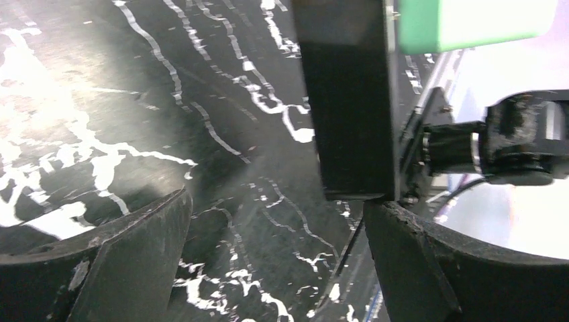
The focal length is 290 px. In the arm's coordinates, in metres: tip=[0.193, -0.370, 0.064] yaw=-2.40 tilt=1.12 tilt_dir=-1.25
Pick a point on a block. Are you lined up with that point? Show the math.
Block: pixel (349, 100)
Where the gripper would land if lowered straight down: (274, 198)
Gap right in the image ≈ -0.012 m, ignoring height (the point only appears right of the landing spot because of the viewpoint)
Gap up in the image ≈ 0.036 m
Image right, in the arm's axes = (cos(yaw), sin(yaw)) = (cos(-2.40), sin(-2.40)) = (-0.737, -0.675)
Image up, in the arm's axes = (-sin(yaw), cos(yaw)) = (0.675, -0.737)
Move = gap right × image right + gap up × image up = -0.012 × (-0.737, -0.675) + 0.036 × (0.675, -0.737) = (0.033, -0.018) m
Goal = tip + move = (0.193, -0.370) + (0.033, -0.018) = (0.226, -0.388) m
Length of the move = √(0.033² + (-0.018)²) = 0.038 m
Lined up (within 0.02 m)? 0.038 ≥ 0.02, so no
